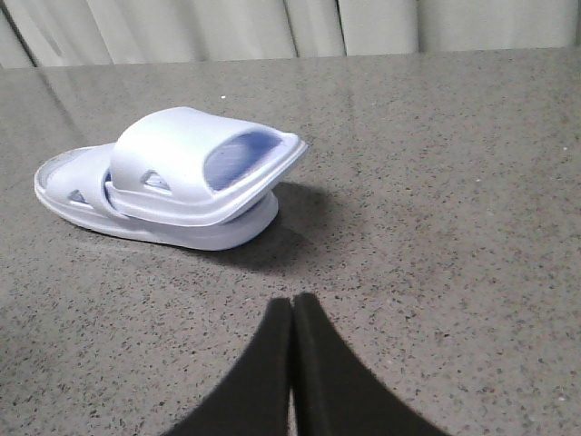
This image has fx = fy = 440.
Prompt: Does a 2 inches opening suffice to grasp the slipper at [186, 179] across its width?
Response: no

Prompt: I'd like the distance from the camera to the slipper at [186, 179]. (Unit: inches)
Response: Close to 10.7 inches.

